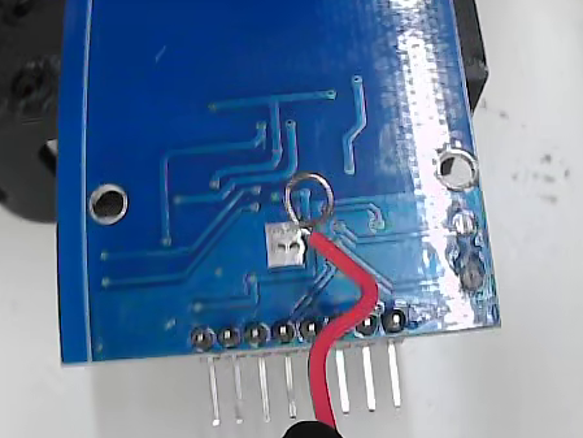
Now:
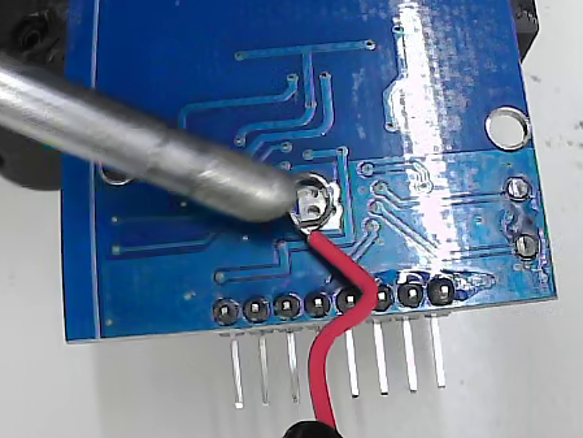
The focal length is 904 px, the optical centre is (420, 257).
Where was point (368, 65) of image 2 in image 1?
[329, 114]
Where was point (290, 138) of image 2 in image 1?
[259, 181]
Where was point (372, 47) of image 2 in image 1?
[332, 96]
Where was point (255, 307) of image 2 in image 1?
[227, 334]
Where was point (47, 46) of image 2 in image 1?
[42, 94]
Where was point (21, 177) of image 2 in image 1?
[22, 210]
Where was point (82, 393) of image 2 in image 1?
[80, 411]
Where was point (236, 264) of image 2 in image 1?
[211, 295]
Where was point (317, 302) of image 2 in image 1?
[282, 330]
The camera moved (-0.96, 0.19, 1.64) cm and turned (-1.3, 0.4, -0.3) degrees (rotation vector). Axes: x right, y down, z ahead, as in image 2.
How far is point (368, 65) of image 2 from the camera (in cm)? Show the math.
In image 1: (329, 114)
Lens distortion: small
Corrected for the turn = (329, 114) rotated by (1.3, -0.4, 0.3) degrees = (323, 92)
Parallax in x = 323 - 368 = -45 px
Pixels from centre = 323 - 420 = -97 px
Depth = (focal length × move right - pixels from centre × move ahead) / parallax = (904 × (-0.96) - (-97) × 1.64) / (-45) = (-867.84 - (-159.08)) / (-45) = -708.76 / (-45) = 15.8 cm
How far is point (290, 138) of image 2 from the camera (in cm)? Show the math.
In image 1: (259, 181)
Lens distortion: small
Corrected for the turn = (259, 181) rotated by (1.3, -0.4, 0.3) degrees = (253, 159)
Parallax in x = 253 - 290 = -37 px
Pixels from centre = 253 - 420 = -167 px
Depth = (focal length × move right - pixels from centre × move ahead) / parallax = (904 × (-0.96) - (-167) × 1.64) / (-37) = (-867.84 - (-273.88)) / (-37) = -593.96 / (-37) = 16.1 cm
